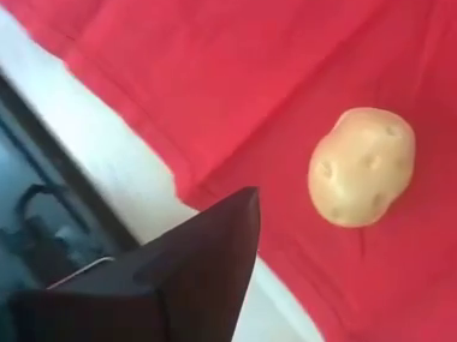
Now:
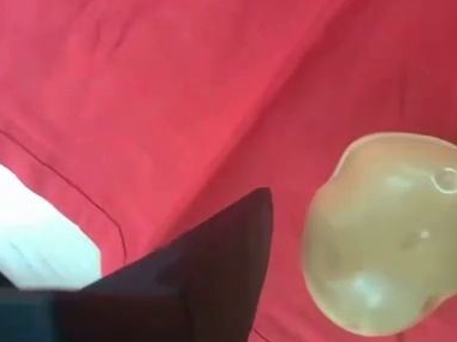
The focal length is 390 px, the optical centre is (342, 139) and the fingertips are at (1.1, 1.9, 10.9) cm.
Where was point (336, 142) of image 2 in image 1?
[336, 111]
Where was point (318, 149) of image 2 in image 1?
[324, 115]
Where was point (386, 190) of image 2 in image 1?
[358, 135]
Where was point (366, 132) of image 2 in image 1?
[353, 107]
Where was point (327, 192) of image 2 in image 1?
[327, 138]
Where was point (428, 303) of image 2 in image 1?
[377, 199]
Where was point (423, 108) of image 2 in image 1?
[389, 97]
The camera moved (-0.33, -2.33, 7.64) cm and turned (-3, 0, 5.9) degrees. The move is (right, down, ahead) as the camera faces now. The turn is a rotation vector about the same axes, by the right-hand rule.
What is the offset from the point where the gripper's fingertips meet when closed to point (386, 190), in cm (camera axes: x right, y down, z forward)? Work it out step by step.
Same point in image 1: (358, 135)
Lens distortion: small
With the camera's turn undone = (358, 135) rotated by (3, 0, -5.9) degrees = (356, 113)
Parallax in y = 113 − 190 = -77 px
Pixels from centre = 113 − 139 = -26 px
Depth = (focal length × move down − pixels from centre × move ahead) ÷ parallax = (390 × (-2.33) − (-26) × 7.64) ÷ (-77) = (-908.7 − (-198.64)) ÷ (-77) = -710.06 ÷ (-77) = 9.2 cm
Right of the camera = (x − centre x) × depth ÷ focal length = (386 − 342) × 9.2 ÷ 390 = 1.0 cm
Down from the camera = (y − centre y) × depth ÷ focal length = (190 − 139) × 9.2 ÷ 390 = 1.2 cm
Offset = (right, down, depth) − fingertips = (1.0, 1.2, 9.2) − (1.1, 1.9, 10.9) = (-0.1, -0.7, -1.7) cm
Between the fingers? maybe
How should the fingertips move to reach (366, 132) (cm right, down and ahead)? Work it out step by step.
Same point in image 1: (353, 107)
Lens distortion: small
With the camera's turn undone = (353, 107) rotated by (3, 0, -5.9) degrees = (349, 85)
Parallax in y = 85 − 132 = -47 px
Pixels from centre = 85 − 139 = -54 px
Depth = (focal length × move down − pixels from centre × move ahead) ÷ parallax = (390 × (-2.33) − (-54) × 7.64) ÷ (-47) = (-908.7 − (-412.56)) ÷ (-47) = -496.14 ÷ (-47) = 10.6 cm
Right of the camera = (x − centre x) × depth ÷ focal length = (366 − 342) × 10.6 ÷ 390 = 0.7 cm
Down from the camera = (y − centre y) × depth ÷ focal length = (132 − 139) × 10.6 ÷ 390 = -0.2 cm
Offset = (right, down, depth) − fingertips = (0.7, -0.2, 10.6) − (1.1, 1.9, 10.9) = (-0.4, -2.1, -0.3) cm
Between the fingers? no
